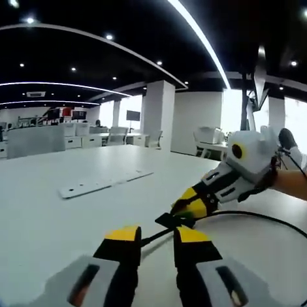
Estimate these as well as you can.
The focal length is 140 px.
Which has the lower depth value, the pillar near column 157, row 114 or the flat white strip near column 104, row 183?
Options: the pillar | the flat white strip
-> the flat white strip
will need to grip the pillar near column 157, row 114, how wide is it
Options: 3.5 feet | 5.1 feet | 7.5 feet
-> 3.5 feet
